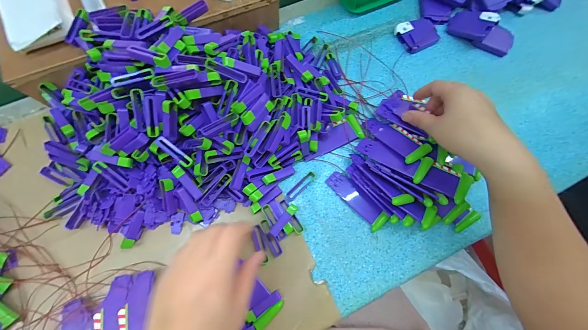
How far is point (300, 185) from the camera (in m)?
0.33
